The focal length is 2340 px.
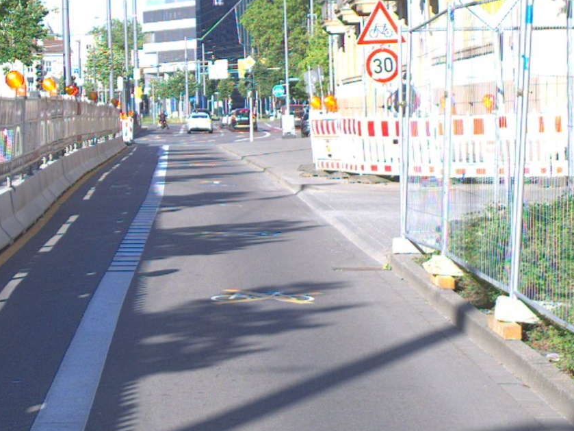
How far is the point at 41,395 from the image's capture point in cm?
1241

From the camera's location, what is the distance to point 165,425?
37.1 ft

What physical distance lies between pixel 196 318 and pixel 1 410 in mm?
4964

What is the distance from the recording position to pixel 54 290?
18.7 m

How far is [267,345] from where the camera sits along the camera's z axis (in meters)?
14.9

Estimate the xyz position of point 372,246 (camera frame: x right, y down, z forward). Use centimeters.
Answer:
(88, 32, 2437)

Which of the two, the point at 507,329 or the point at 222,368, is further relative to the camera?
the point at 507,329

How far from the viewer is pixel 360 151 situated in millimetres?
40197

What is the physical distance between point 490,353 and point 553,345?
0.53 meters

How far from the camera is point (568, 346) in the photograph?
1370cm

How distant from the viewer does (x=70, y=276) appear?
20.2m

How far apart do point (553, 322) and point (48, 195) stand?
1608 cm

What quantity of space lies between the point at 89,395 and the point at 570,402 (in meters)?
2.52

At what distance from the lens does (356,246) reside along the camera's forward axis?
24.4 meters

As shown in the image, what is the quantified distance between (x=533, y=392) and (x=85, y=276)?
8.10 m

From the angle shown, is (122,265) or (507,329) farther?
(122,265)

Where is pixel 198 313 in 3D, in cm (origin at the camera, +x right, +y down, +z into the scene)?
(-63, 70, 1689)

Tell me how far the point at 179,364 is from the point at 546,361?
2.20 metres

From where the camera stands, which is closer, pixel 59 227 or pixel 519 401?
pixel 519 401

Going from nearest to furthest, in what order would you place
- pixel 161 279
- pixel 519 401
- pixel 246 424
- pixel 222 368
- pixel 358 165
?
pixel 246 424, pixel 519 401, pixel 222 368, pixel 161 279, pixel 358 165

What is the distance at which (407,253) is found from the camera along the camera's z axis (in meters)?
22.0

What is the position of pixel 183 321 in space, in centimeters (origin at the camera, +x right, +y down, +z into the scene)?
(-73, 74, 1640)

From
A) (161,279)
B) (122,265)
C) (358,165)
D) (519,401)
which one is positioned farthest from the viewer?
(358,165)
